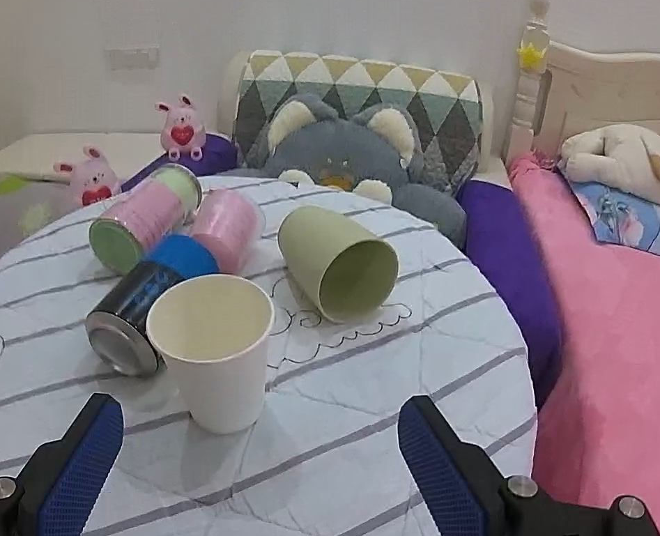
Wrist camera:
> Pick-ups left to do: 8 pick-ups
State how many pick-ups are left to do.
8 pick-ups
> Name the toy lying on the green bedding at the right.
The bedding is pink, not green; a white plush toy lies there.
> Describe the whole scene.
A round table with a white, grey-striped cover holds a white cup, a green cup, a black-and-blue can and some pink cylindrical items, with two gripper fingers in the foreground. Behind it are a large grey plush toy, a patterned cushion and two pink bunny-like figures. A bed with pink bedding is on the right.
> From where this photo was taken, how far away is the round striped table seen at x=267, y=510 (centimeters)? No need to be exact. Tell me briefly.
Roughly 22 cm.
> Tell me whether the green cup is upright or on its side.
The green cup is lying on its side.
